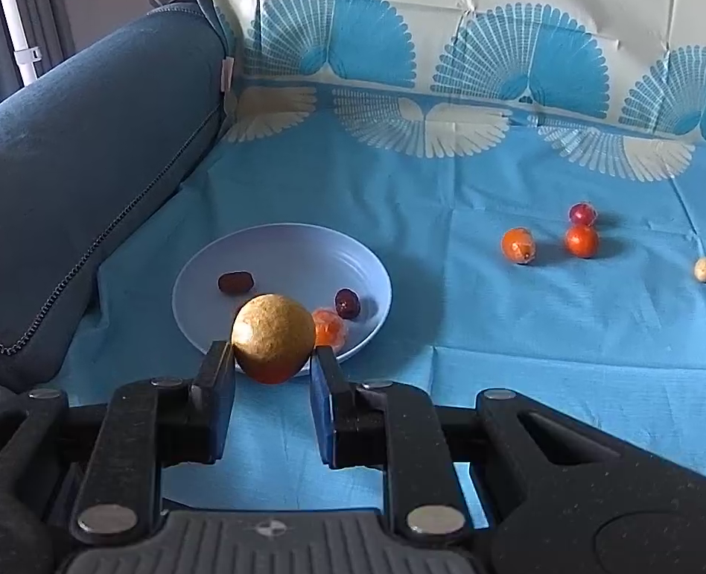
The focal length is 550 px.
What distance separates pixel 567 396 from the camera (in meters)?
0.44

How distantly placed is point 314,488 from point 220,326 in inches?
6.97

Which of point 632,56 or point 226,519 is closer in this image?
point 226,519

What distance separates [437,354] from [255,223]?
0.861 feet

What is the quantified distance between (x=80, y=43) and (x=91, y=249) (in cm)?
81.6

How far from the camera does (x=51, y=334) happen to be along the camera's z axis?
1.390 feet

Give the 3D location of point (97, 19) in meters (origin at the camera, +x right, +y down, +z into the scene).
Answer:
(-0.543, -0.576, 1.016)

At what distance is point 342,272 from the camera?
1.801 feet

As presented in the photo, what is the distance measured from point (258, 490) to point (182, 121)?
497 millimetres

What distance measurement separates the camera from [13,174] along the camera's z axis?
0.43m

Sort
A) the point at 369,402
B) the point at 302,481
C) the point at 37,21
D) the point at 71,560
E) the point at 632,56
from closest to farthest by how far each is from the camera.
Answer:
the point at 71,560 → the point at 369,402 → the point at 302,481 → the point at 632,56 → the point at 37,21

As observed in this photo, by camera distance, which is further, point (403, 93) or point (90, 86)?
point (403, 93)

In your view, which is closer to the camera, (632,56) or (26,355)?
(26,355)

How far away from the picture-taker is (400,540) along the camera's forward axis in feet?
0.20

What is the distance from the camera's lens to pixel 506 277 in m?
0.56

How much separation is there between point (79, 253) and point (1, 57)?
2.214ft

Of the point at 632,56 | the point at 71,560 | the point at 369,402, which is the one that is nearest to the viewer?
the point at 71,560

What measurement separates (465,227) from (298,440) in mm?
320

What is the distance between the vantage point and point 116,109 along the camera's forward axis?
567mm

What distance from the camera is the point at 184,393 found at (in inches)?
4.00

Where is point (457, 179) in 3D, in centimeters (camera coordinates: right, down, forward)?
(13.4, -13.3, 69.0)

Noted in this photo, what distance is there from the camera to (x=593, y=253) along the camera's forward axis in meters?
0.57

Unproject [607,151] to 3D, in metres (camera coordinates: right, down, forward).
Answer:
(0.371, -0.182, 0.728)
